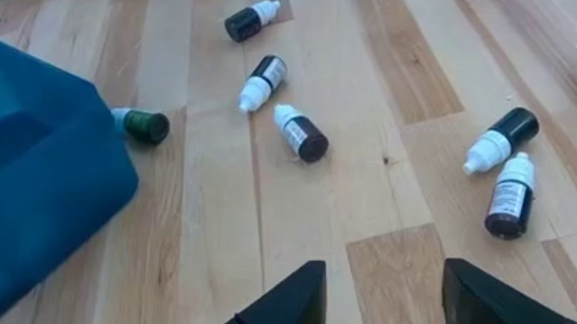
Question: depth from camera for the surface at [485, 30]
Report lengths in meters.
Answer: Looks like 0.326 m.

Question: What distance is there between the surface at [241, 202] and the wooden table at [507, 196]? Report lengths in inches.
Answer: Roughly 5.6 in in a straight line.

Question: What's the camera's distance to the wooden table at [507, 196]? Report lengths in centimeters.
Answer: I'd estimate 20.6 cm.

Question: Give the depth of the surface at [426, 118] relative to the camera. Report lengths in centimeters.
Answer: The camera is 27.9 cm from the surface at [426, 118].

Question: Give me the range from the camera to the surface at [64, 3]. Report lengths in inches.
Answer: I'd estimate 20.3 in.

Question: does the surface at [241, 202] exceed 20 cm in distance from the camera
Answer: yes

